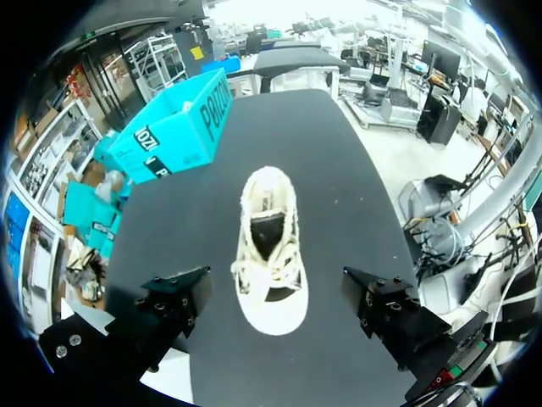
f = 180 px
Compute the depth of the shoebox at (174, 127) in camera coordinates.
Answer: 30.9 cm
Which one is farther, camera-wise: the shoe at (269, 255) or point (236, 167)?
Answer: Point (236, 167)
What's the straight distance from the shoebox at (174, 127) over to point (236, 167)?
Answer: 17.3 cm
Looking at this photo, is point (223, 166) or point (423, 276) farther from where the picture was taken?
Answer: Point (423, 276)
